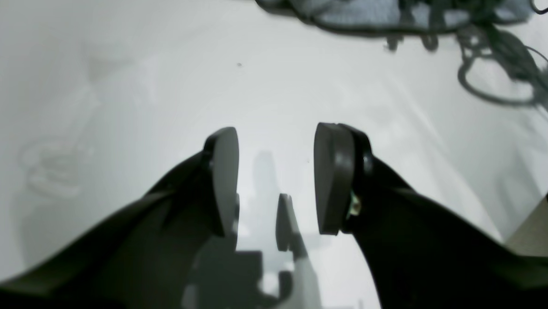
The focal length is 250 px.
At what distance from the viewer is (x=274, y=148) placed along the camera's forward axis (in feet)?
0.78

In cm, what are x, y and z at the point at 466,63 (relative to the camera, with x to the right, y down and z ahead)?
(23.7, -11.1, 30.5)

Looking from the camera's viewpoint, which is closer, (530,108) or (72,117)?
(72,117)

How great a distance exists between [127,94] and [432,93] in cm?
31.5

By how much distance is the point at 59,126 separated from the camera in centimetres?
21.3

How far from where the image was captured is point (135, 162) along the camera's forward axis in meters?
0.21

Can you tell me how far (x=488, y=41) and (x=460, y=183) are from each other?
7.98 inches

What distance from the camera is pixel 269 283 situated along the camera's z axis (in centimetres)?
21.0

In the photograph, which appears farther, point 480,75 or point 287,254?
point 480,75

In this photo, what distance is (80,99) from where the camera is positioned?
0.22m

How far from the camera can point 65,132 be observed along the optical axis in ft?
0.70

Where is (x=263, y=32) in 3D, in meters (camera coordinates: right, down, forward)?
(-0.011, -0.126, 0.268)

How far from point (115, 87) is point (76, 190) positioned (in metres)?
0.09

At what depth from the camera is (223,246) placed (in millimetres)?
211

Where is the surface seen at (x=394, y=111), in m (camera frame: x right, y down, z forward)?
(0.130, -0.047, 0.271)

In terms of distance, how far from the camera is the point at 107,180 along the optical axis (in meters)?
0.21

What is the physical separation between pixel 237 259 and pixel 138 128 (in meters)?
0.14

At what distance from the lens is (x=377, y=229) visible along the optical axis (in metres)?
0.08

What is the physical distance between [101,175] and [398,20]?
346 millimetres

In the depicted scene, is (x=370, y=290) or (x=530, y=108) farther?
(x=530, y=108)

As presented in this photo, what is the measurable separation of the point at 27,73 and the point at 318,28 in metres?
0.27
